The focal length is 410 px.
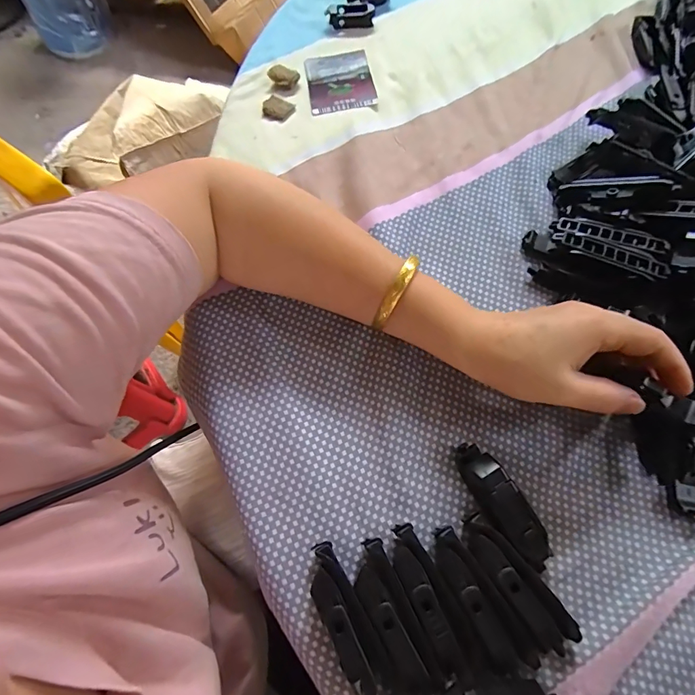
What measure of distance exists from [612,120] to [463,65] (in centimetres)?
14.8

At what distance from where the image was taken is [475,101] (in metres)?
0.380

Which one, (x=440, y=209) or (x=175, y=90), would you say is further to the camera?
(x=175, y=90)

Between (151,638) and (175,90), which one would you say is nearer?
(151,638)

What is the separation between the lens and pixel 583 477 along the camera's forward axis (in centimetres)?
26.2

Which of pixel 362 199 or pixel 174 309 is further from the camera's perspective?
pixel 362 199

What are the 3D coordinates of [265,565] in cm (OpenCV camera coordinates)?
(-4.9, 13.2, 24.4)

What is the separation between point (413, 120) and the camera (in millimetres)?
373

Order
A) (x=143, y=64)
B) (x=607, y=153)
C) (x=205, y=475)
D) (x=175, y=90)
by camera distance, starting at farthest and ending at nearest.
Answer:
(x=143, y=64) > (x=175, y=90) > (x=205, y=475) > (x=607, y=153)

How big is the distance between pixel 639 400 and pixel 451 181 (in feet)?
0.724

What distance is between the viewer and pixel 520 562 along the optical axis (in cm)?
22.7

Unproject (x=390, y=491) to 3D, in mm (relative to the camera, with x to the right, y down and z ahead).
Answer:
(27, 92, 257)

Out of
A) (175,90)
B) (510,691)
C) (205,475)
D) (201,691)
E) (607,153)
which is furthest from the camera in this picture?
(175,90)

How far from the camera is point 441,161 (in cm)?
35.5

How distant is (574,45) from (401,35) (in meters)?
0.175

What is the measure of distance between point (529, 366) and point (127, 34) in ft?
7.648

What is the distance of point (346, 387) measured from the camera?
0.282 metres

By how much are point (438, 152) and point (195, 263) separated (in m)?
0.238

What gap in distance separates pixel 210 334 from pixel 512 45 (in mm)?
413

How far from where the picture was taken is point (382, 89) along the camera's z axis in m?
0.377

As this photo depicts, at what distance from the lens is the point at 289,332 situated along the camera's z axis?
29.8cm

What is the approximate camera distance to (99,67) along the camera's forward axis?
1.795 meters

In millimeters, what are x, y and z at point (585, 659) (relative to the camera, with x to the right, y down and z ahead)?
(131, 172, 224)
